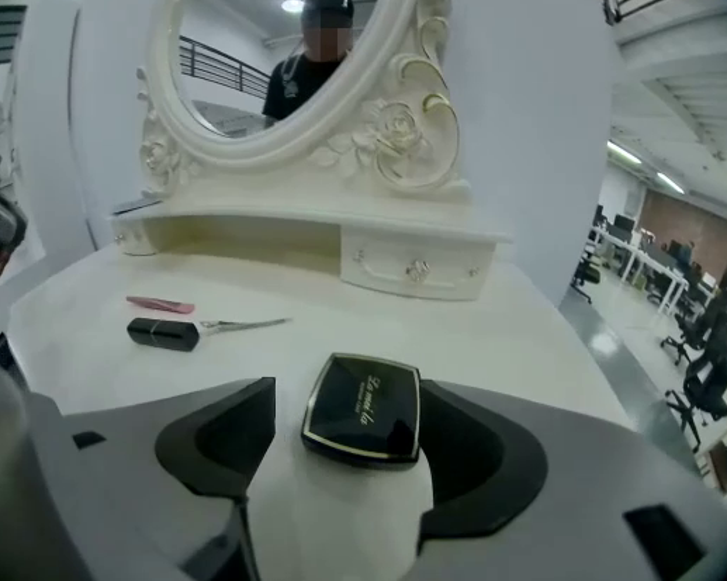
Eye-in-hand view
- Please tell me the depth of the spot at [438, 189] as seen from the camera.
- Around 0.278 m.
- Please tell me the depth of the spot at [438, 232] as seen from the camera.
- Around 0.194 m.
- Please tell me the depth of the spot at [184, 286] as seen from the camera.
- Around 0.230 m.
- Please tell me the depth of the spot at [291, 149] as seen from the camera.
- Around 0.273 m.
- Please tell me the depth of the spot at [394, 203] as seen from the camera.
- Around 0.299 m.
- Please tell me the depth of the spot at [400, 401] as seen from the camera.
- Around 0.121 m.
- What depth does the camera see the spot at [335, 432] at?
- Around 0.103 m.
